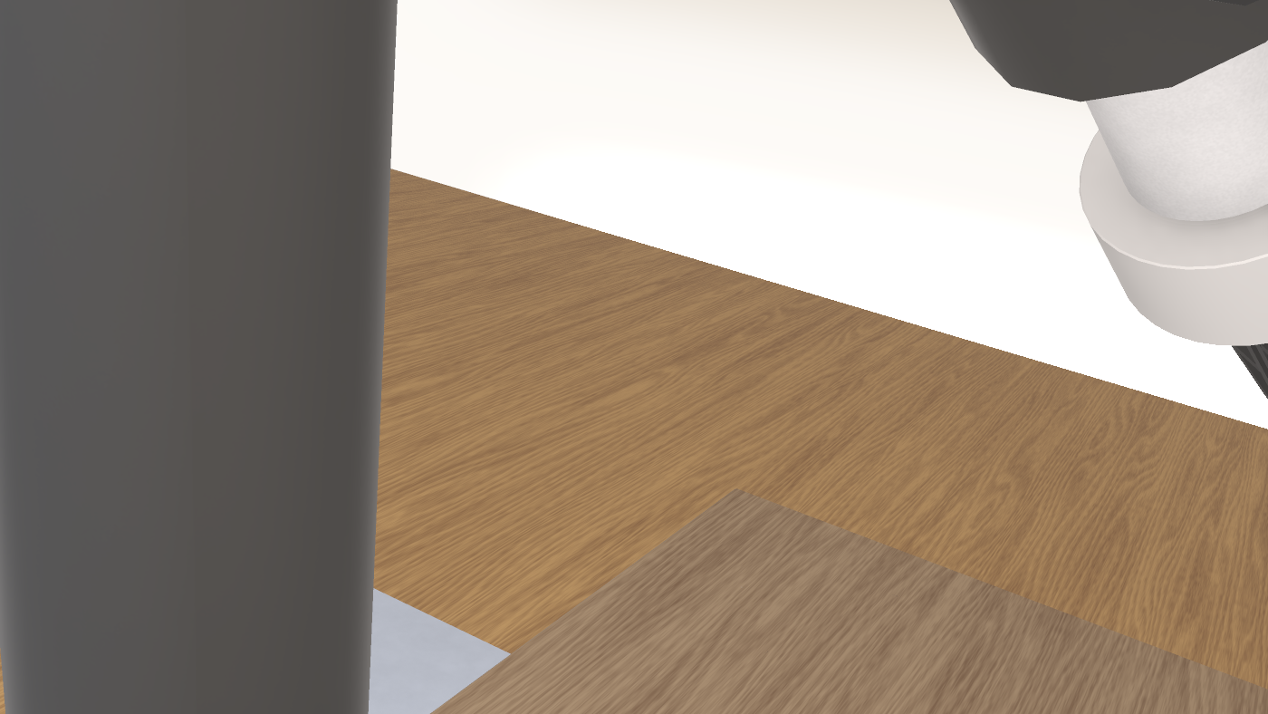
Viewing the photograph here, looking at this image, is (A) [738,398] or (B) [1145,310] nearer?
(B) [1145,310]

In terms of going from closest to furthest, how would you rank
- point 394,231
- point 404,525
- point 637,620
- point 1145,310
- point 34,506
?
point 34,506 < point 1145,310 < point 637,620 < point 404,525 < point 394,231

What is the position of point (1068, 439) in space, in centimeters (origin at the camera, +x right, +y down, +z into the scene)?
(127.5, 24.1, 366.0)

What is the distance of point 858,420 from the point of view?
138.52 inches

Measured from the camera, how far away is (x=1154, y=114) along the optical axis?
10.80 inches

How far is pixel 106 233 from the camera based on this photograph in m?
0.216

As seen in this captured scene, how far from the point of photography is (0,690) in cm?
185.4

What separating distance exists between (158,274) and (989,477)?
10.643 feet

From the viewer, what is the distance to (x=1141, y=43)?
23.8cm

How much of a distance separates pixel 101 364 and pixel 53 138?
0.041 meters

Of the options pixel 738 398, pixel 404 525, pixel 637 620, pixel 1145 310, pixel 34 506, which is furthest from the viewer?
pixel 738 398

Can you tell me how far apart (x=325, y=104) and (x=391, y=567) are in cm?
222.2

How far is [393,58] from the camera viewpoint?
247 millimetres

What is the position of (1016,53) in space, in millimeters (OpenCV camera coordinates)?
(79, -63, 257)

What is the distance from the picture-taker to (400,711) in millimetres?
1482

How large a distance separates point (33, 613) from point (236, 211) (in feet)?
0.314

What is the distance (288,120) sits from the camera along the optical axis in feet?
0.719

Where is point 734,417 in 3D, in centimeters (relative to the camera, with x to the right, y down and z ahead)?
(27.5, 16.4, 339.1)

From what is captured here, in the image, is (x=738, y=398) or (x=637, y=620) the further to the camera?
(x=738, y=398)

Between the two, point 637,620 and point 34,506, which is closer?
point 34,506

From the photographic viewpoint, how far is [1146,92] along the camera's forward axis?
0.884 ft

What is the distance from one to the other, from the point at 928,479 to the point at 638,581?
8.386 feet
